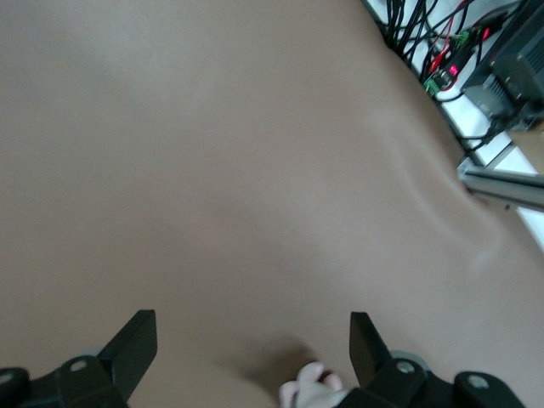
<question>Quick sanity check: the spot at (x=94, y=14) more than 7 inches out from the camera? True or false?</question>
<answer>true</answer>
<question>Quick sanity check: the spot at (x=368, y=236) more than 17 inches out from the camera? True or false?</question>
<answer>true</answer>
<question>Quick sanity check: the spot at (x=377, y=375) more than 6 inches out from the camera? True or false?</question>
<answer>false</answer>
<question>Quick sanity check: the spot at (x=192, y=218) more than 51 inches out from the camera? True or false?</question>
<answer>false</answer>
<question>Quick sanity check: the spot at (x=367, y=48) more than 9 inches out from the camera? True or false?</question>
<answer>true</answer>
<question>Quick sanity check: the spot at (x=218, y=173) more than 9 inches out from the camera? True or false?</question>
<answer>true</answer>
